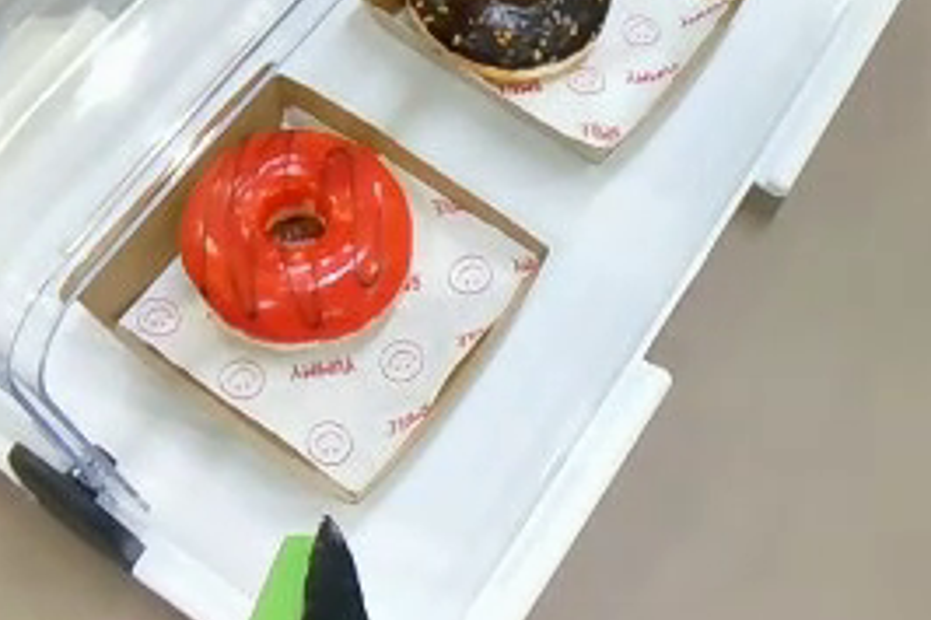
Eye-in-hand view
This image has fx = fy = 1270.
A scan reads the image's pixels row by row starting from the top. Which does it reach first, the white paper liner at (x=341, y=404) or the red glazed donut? the red glazed donut
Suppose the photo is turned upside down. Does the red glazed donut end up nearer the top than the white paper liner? no
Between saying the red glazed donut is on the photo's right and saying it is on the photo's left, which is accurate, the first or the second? the second
